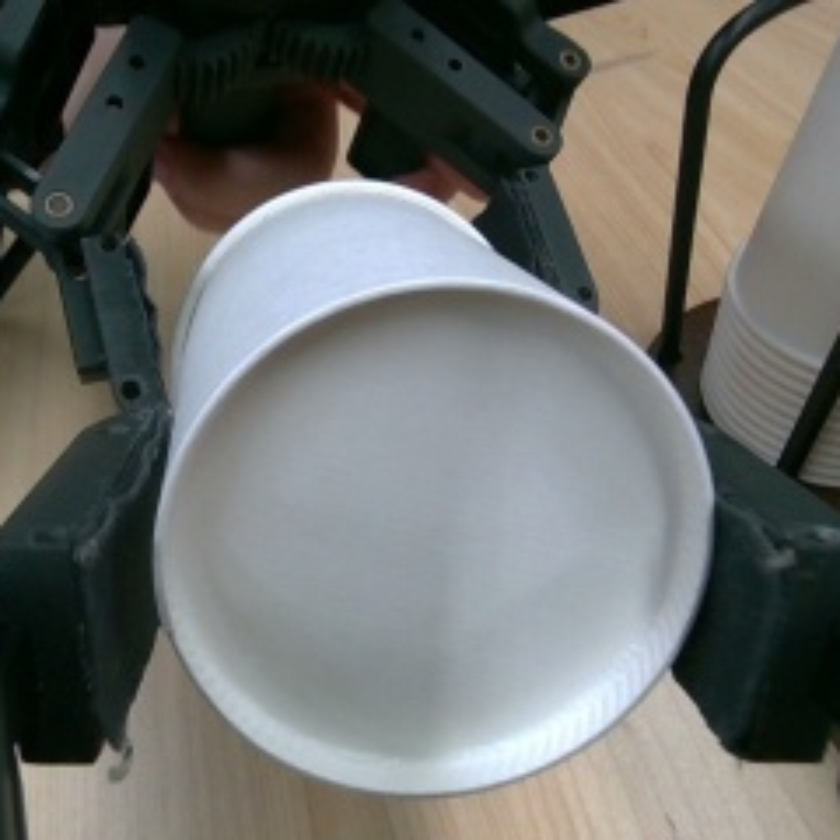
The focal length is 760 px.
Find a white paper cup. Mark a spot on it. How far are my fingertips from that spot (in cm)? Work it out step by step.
Where the fingertips would meet: at (390, 464), depth ≈ 11.2 cm
White paper cup: at (439, 509), depth ≈ 7.4 cm
Ahead = object depth - fingertip depth = 7.4 - 11.2 = -3.8 cm
Right of the fingertips ≈ 0.2 cm
Down from the fingertips ≈ 0.2 cm
Total distance = √(ahead² + right² + down²) = √((-3.8)² + 0.2² + 0.2²) = 3.8 cm
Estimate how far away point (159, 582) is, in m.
0.073
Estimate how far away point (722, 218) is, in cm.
34.0
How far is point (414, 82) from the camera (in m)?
0.154
